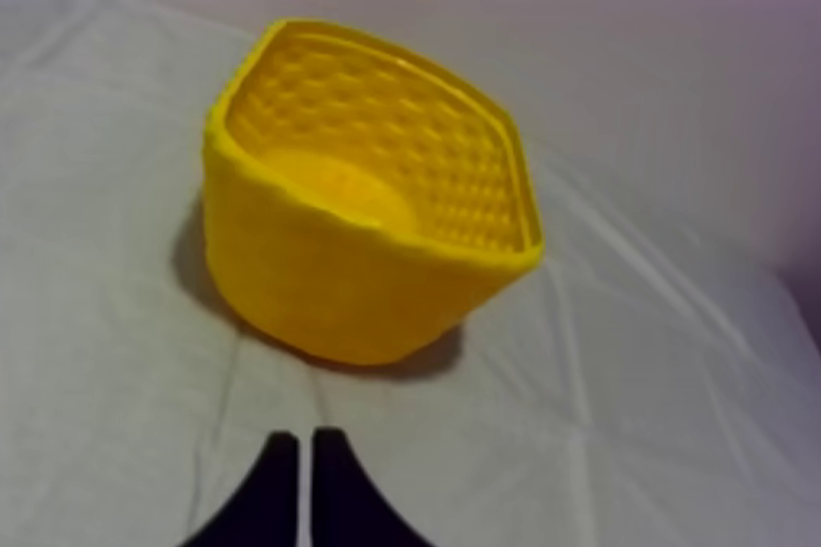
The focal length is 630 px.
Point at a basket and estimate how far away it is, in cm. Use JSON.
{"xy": [363, 254], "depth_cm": 27.1}
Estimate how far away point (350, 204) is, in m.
0.445
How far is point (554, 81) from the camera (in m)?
0.598
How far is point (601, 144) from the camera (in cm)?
63.6
